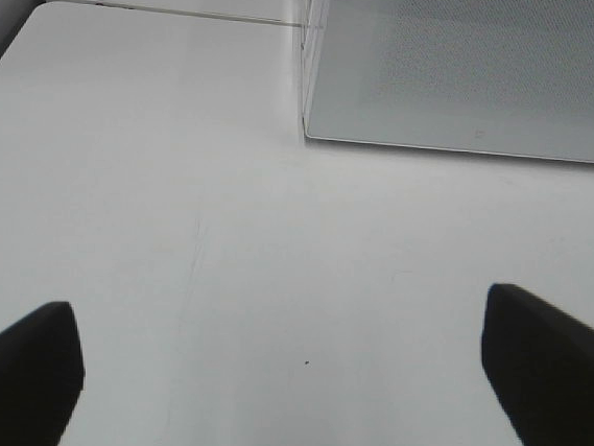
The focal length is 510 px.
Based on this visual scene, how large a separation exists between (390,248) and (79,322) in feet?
0.803

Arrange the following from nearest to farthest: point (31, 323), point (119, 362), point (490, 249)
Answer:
point (31, 323) < point (119, 362) < point (490, 249)

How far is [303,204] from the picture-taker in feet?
1.498

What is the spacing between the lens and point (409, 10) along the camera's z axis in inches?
15.37

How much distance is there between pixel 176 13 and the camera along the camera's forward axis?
0.655m

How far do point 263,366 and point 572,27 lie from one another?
1.116 feet

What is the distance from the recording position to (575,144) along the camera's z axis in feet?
1.588

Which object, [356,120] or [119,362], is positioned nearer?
[119,362]

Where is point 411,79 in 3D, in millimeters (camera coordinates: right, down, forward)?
(97, -122, 437)

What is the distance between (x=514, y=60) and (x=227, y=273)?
286 millimetres

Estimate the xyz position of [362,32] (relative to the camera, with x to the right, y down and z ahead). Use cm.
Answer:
(5.2, -15.0, 40.3)

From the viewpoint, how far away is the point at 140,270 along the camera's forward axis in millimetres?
400

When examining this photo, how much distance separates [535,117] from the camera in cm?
46.2

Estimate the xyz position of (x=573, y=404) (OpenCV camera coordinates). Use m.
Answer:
(0.048, 0.031, 0.092)

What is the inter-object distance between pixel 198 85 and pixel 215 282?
0.851 feet

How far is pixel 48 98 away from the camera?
52.8 centimetres

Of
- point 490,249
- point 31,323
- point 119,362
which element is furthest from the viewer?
point 490,249

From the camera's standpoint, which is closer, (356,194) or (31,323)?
(31,323)

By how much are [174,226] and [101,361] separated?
12.5 cm

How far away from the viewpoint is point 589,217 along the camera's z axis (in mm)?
464

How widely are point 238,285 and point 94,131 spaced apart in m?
0.232

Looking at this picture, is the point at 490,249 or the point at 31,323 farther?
the point at 490,249

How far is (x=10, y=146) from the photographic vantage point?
478 millimetres
